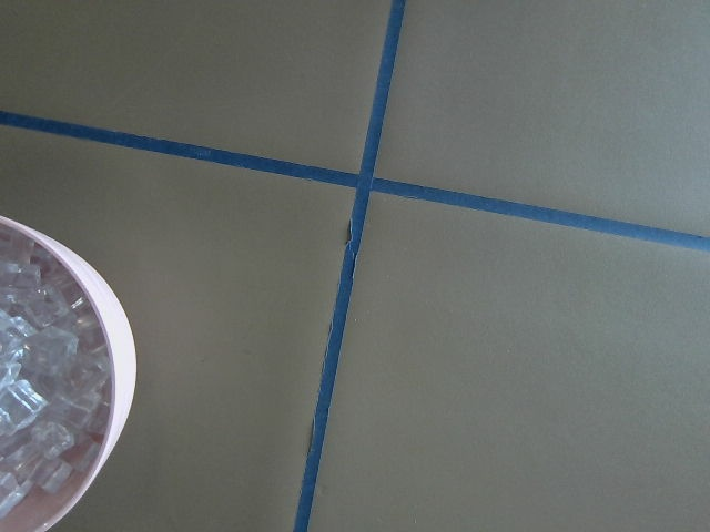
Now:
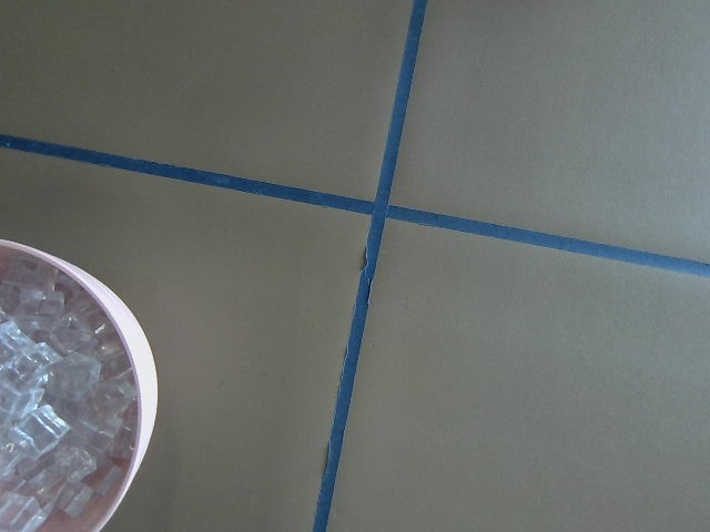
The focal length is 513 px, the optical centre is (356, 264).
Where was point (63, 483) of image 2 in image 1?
[40, 459]
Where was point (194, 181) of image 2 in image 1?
[175, 154]
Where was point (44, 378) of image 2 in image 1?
[20, 352]
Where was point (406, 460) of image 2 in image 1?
[392, 437]
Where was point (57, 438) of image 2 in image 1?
[33, 413]
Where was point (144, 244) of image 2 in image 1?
[124, 219]
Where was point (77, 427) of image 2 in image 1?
[53, 402]
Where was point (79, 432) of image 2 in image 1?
[55, 407]
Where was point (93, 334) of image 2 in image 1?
[70, 308]
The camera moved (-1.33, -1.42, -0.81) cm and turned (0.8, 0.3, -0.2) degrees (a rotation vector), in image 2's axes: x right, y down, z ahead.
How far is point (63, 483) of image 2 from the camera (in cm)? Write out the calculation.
In image 1: (40, 459)
Lens distortion: small
With the camera's turn undone = (40, 459) rotated by (-0.8, -0.3, 0.2) degrees = (34, 467)
Parallax in x = 34 - 63 = -29 px
Pixels from centre = 34 - 356 = -322 px
Depth = (focal length * move right - pixels from centre * move ahead) / parallax = (513 * (-1.33) - (-322) * (-0.81)) / (-29) = (-682.29 - 260.82) / (-29) = -943.11 / (-29) = 32.5 cm
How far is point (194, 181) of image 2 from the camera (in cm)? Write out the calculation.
In image 1: (175, 154)
Lens distortion: small
With the camera's turn undone = (175, 154) rotated by (-0.8, -0.3, 0.2) degrees = (173, 161)
Parallax in x = 173 - 194 = -21 px
Pixels from centre = 173 - 356 = -183 px
Depth = (focal length * move right - pixels from centre * move ahead) / parallax = (513 * (-1.33) - (-183) * (-0.81)) / (-21) = (-682.29 - 148.23) / (-21) = -830.52 / (-21) = 39.5 cm
